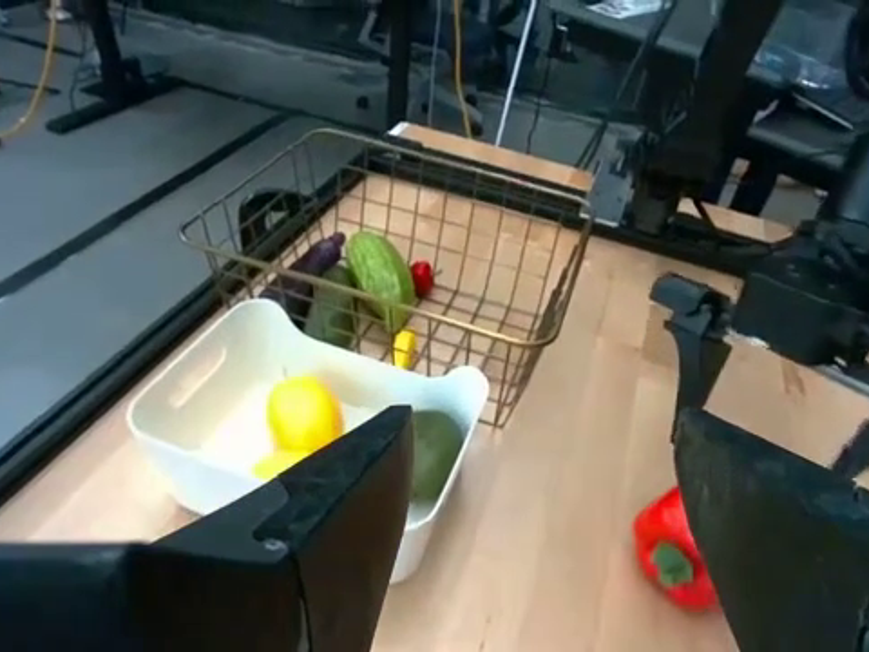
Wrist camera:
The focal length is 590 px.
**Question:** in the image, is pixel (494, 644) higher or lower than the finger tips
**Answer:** lower

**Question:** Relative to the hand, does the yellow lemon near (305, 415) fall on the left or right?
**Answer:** left

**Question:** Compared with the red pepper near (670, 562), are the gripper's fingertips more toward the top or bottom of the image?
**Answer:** top

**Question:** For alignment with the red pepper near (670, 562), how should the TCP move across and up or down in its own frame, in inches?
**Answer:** right: 4.2in, down: 8.1in

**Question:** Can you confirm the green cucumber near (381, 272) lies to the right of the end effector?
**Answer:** nope

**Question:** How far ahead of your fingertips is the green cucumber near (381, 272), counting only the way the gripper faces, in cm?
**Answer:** 43.0cm

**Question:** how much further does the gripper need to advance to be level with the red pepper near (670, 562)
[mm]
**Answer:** 199mm

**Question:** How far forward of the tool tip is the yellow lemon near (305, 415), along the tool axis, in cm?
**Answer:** 25.8cm

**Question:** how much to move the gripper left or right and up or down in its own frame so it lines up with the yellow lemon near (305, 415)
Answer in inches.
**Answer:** left: 5.2in, down: 5.3in

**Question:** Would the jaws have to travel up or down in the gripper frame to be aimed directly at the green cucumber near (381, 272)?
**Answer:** down

